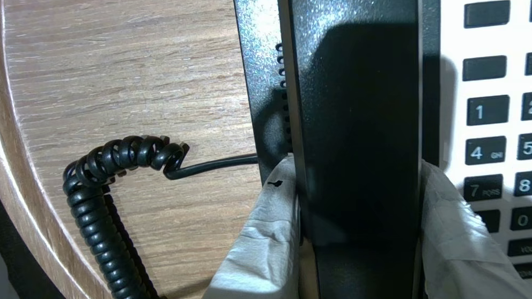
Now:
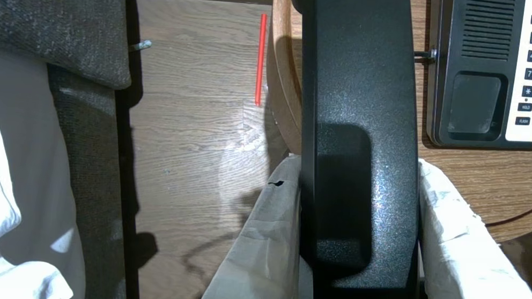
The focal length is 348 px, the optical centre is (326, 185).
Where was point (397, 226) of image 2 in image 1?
moved
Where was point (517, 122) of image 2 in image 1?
hidden
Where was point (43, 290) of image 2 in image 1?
out of view
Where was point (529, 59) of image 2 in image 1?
[471, 154]
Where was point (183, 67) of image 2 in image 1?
hidden
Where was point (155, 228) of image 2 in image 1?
hidden
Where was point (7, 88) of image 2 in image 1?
out of view
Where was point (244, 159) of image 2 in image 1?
hidden
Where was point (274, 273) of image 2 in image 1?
on the gripper
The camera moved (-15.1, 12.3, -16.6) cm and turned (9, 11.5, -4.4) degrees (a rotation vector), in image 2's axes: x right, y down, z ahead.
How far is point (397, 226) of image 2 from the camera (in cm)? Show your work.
In image 1: it moved, so can't triangulate
Depth by eye: about 9.2 cm
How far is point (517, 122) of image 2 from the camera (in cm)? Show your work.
In image 1: hidden, so can't triangulate
Depth by eye: about 31.4 cm
